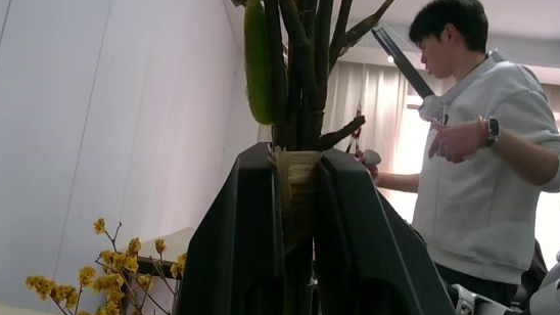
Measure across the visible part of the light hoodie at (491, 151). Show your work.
True size ≈ 57.0 cm
Edge pixels: (459, 270), (515, 64)
Size in the image = √((515 - 459)² + (270 - 64)²) = 213 px
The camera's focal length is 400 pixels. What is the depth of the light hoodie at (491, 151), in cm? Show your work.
Depth = focal length × true size / size in the image = 400 × 57.0 / 213 = 107.0 cm
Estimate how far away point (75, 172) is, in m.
1.017
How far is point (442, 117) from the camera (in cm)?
115.8
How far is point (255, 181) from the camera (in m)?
0.080
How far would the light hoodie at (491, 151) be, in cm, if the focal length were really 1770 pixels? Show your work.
Depth = focal length × true size / size in the image = 1770 × 57.0 / 213 = 473.7 cm
